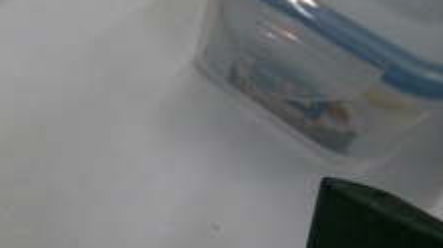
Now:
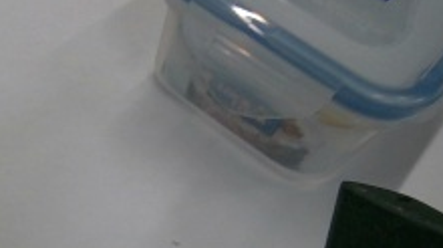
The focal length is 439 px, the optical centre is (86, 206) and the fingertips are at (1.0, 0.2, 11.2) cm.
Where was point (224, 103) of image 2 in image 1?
[267, 87]
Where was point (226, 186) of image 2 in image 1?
[269, 171]
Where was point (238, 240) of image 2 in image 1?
[280, 225]
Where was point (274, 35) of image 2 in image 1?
[321, 15]
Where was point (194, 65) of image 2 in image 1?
[236, 49]
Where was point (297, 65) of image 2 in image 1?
[343, 46]
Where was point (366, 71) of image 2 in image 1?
[420, 49]
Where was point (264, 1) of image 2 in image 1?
out of view
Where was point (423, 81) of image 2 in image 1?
out of view
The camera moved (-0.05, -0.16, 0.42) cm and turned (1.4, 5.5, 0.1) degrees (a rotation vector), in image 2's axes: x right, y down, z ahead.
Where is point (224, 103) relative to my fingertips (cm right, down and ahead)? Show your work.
In image 1: (267, 87)
Lens distortion: small
With the camera's turn undone = (267, 87) rotated by (-1.4, -5.5, -0.1) degrees = (218, 102)
Parallax in x = 218 - 224 = -6 px, too small to triangulate
Depth ≈ 15.8 cm
Right of the camera = (x - centre x) × depth / focal length = (224 - 86) × 15.8 / 439 = 5.0 cm
Down from the camera = (y - centre y) × depth / focal length = (103 - 206) × 15.8 / 439 = -3.7 cm
From the fingertips = (right, down, depth) - fingertips = (5.0, -3.7, 15.8) - (1.0, 0.2, 11.2) = (4.0, -3.9, 4.6) cm
If I closed now, would that point be between the fingertips? no
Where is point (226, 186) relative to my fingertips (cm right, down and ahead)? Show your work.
In image 1: (269, 171)
Lens distortion: small
With the camera's turn undone = (269, 171) rotated by (-1.4, -5.5, -0.1) degrees = (221, 183)
Parallax in x = 221 - 226 = -5 px, too small to triangulate
Depth ≈ 15.9 cm
Right of the camera = (x - centre x) × depth / focal length = (226 - 86) × 15.9 / 439 = 5.1 cm
Down from the camera = (y - centre y) × depth / focal length = (186 - 206) × 15.9 / 439 = -0.7 cm
From the fingertips = (right, down, depth) - fingertips = (5.1, -0.7, 15.9) - (1.0, 0.2, 11.2) = (4.1, -0.9, 4.7) cm
If I closed now, would that point be between the fingertips? no
